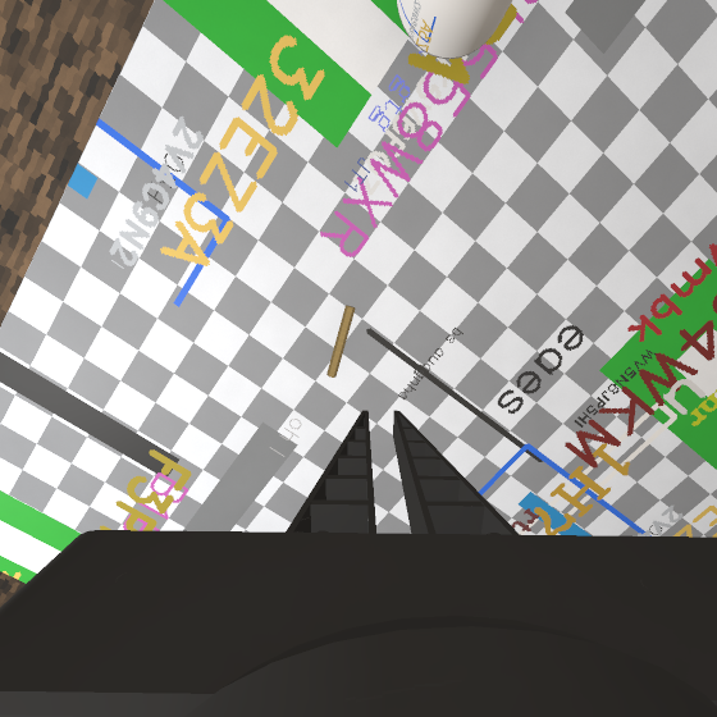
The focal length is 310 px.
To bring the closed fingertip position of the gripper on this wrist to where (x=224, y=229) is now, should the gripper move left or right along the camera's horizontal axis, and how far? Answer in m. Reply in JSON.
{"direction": "left", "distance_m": 0.086}

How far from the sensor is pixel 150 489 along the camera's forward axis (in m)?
0.215

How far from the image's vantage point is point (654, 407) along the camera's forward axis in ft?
0.660

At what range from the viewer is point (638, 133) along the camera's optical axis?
0.533 feet

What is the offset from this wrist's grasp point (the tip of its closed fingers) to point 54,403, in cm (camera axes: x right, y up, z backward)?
(-20.7, 0.0, -5.8)

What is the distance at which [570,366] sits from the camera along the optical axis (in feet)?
0.637

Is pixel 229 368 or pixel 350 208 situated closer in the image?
pixel 350 208

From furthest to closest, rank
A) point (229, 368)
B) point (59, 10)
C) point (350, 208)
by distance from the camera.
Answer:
1. point (59, 10)
2. point (229, 368)
3. point (350, 208)

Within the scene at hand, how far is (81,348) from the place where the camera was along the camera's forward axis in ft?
0.624

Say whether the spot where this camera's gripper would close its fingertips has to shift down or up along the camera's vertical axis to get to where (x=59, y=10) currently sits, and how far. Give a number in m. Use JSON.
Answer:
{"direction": "up", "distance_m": 0.750}

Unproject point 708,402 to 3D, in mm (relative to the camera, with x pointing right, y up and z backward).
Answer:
(229, -29, -201)

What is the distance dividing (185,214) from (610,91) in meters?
0.233

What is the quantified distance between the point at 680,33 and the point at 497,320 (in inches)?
6.31

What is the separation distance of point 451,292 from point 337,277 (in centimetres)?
6.8

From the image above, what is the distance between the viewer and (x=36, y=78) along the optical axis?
0.666m

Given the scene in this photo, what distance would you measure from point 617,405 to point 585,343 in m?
0.050

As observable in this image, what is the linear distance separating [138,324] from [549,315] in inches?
9.81

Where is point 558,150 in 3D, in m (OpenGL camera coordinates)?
(0.107, 0.111, -0.164)

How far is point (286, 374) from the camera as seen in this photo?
195mm

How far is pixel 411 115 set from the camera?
16.0 centimetres

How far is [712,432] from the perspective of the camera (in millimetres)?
206

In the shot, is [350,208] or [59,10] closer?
[350,208]

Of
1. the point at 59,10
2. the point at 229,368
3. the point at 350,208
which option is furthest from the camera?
the point at 59,10

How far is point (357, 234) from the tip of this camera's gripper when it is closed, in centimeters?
10.6

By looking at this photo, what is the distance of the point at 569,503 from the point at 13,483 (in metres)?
0.390

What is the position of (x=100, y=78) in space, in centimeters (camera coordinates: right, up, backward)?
(-55.9, 60.6, -66.6)

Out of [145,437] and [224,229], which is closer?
[224,229]
